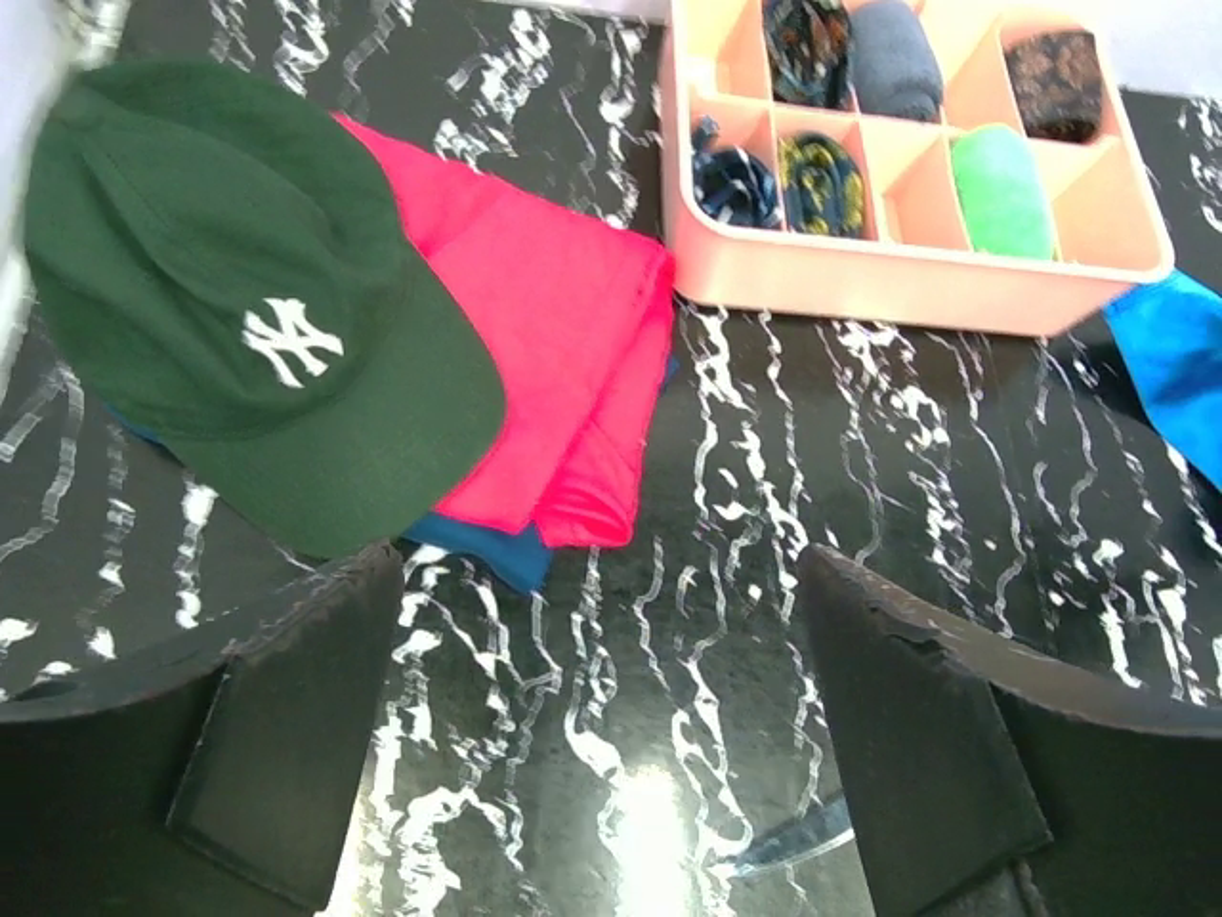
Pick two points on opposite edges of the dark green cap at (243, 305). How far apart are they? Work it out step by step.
Physical span ~ 18.4 cm
Edge pixels: (140, 427), (371, 157)
Apparent span = sqrt((371 - 140)**2 + (427 - 157)**2) = 355 px
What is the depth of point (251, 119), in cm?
36.8
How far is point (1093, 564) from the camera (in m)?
0.453
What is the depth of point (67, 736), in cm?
5.6
